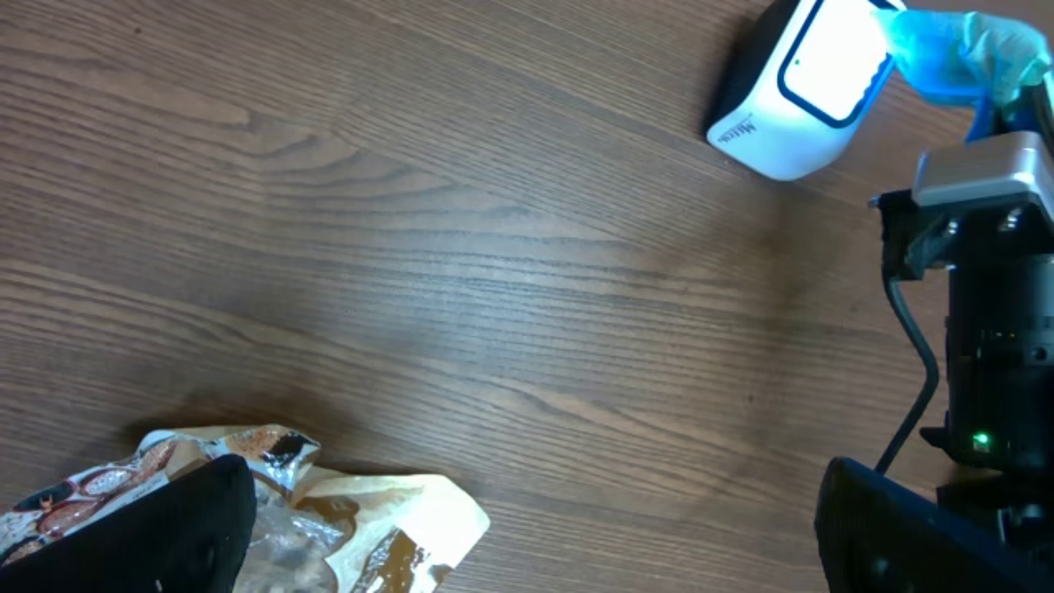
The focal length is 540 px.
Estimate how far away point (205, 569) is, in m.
0.079
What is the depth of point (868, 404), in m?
0.469
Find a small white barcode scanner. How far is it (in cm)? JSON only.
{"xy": [811, 65], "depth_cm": 36.5}
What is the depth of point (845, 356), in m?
0.462
